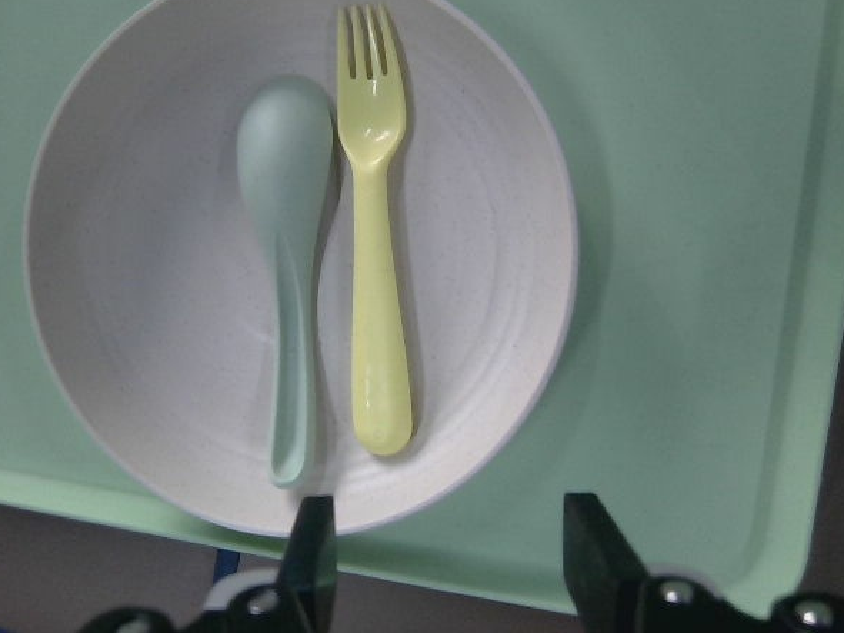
How should I move — left/right, up/down — so the gripper aims at the spoon near (286, 125), in inches? Return JSON. Positive means right and up. Answer: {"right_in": -2, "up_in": 4}
How far are the fingers' ends from the fork near (372, 93), in inches? Return JSON. Answer: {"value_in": 6}
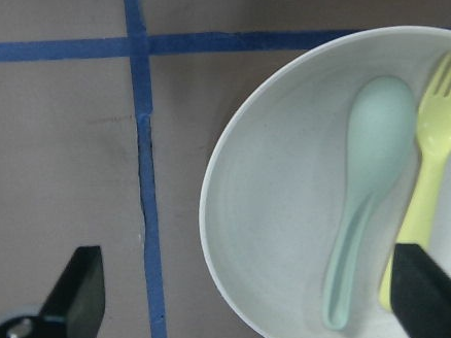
How should I move — left/right, up/down — so the gripper aims at the fork near (447, 97), in inches? Return JSON. Count right and up as positive. Answer: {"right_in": 4, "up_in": 2}
How far are the fingers' ends from the spoon near (383, 112), in inches? Return JSON. Answer: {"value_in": 5}
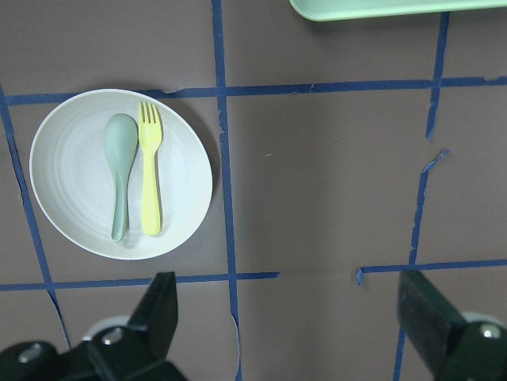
How should I move — left/right, up/down — so the gripper aims at the spoon near (120, 140), in inches? Return JSON. Count right and up as positive. Answer: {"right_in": -7, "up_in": 2}
How far are the fingers' ends from the fork near (150, 126), in inches? Return JSON. Answer: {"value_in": 12}
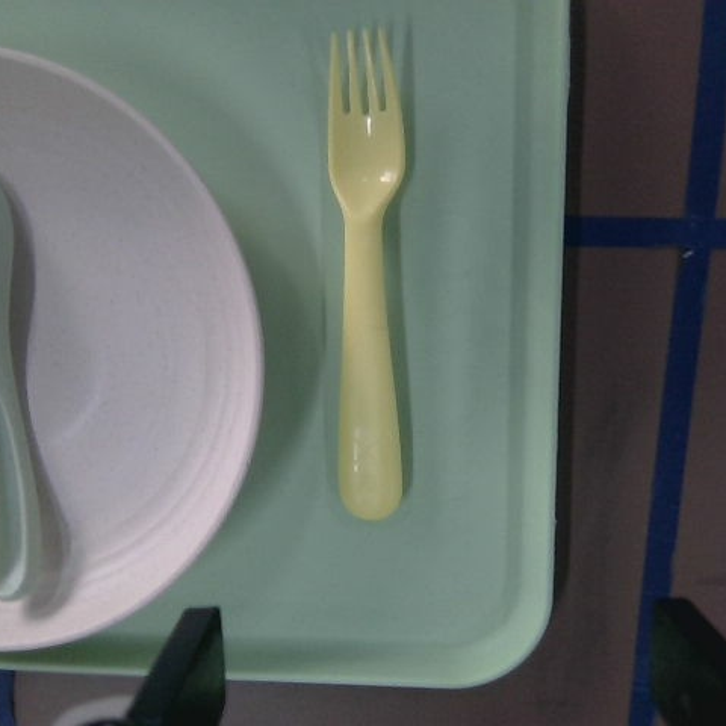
How should I move — left/right, up/down — so the gripper aims at the plate near (136, 339), in inches? Return JSON. Use signs: + is right and up. Answer: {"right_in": -4, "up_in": 2}
How far are the fingers' ends from the fork near (365, 129), in inches? Return JSON. Answer: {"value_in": 6}
